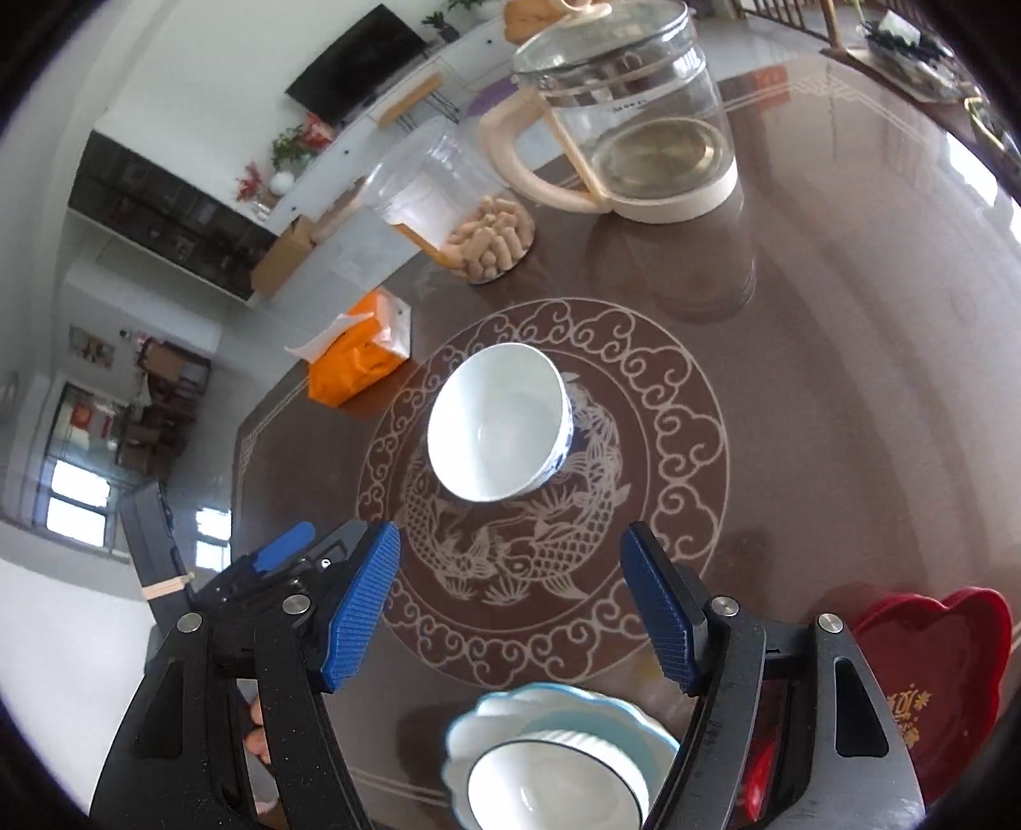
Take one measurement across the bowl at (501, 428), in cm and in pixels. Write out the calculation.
Actual span ≈ 10.9 cm
Opposite edges: (479, 351), (515, 495)
Apparent span = √((515 - 479)² + (495 - 351)²) = 148 px
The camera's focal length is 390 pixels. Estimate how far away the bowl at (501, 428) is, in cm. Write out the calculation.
Depth = focal length × actual span / apparent span = 390 × 10.9 / 148 = 28.7 cm
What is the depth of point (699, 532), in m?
0.219
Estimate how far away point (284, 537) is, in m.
0.257
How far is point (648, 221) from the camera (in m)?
0.303
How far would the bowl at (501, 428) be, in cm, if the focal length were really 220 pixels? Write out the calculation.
Depth = focal length × actual span / apparent span = 220 × 10.9 / 148 = 16.2 cm
